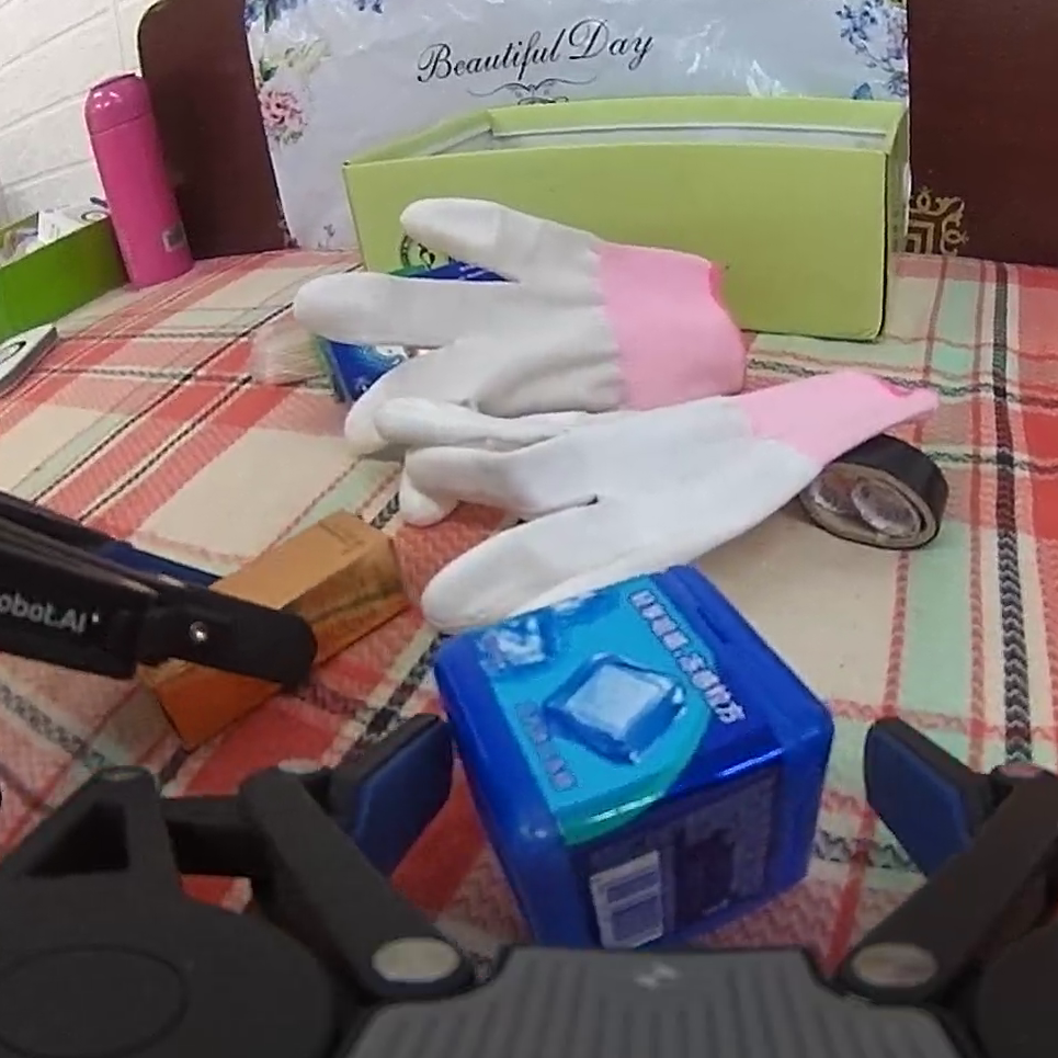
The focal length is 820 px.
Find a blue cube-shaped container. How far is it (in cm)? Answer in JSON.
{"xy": [641, 750], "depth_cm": 11.1}
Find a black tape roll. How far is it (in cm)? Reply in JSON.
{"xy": [885, 498], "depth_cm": 23.7}
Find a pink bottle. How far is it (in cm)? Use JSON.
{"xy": [117, 107], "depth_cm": 50.8}
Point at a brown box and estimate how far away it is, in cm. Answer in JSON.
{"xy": [337, 572], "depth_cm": 20.9}
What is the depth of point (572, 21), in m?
0.44
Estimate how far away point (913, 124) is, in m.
0.42
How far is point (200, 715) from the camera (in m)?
0.19
